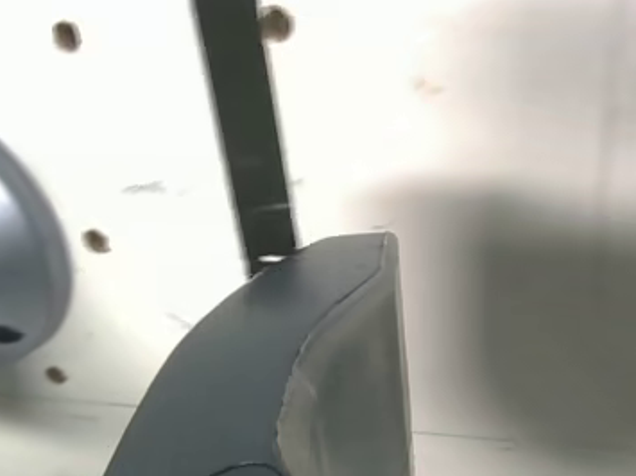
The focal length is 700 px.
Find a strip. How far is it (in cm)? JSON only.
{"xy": [242, 126], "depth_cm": 20.4}
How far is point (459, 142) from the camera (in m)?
0.194
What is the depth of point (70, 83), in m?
0.207
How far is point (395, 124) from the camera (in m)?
0.195
